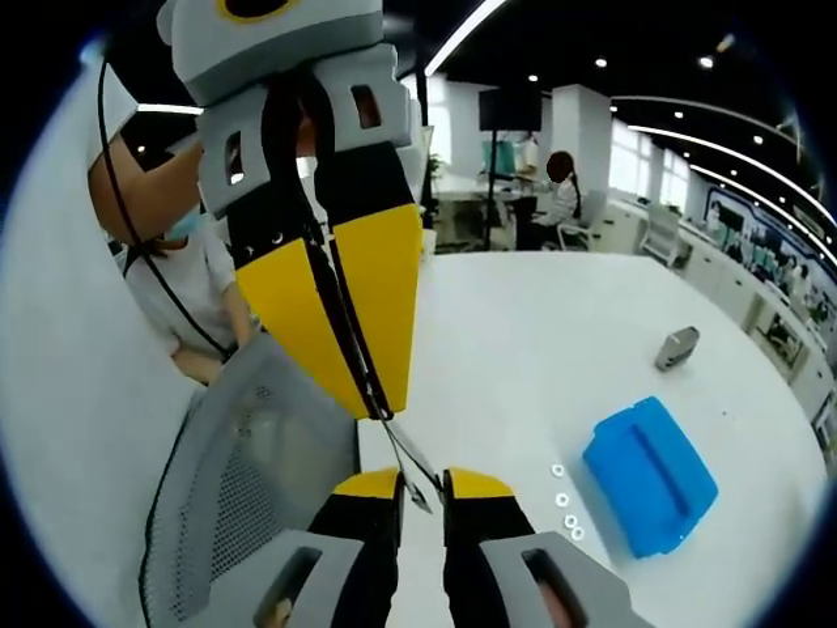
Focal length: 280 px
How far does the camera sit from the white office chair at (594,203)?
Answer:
Approximately 182.1 centimetres
